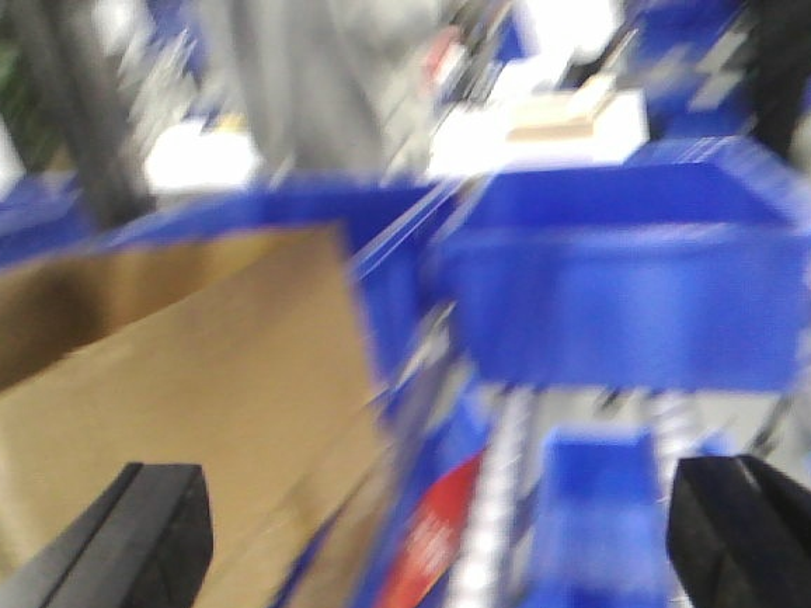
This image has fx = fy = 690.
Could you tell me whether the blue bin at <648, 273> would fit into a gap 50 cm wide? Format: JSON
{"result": true}
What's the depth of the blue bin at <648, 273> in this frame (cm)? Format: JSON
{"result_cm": 64}
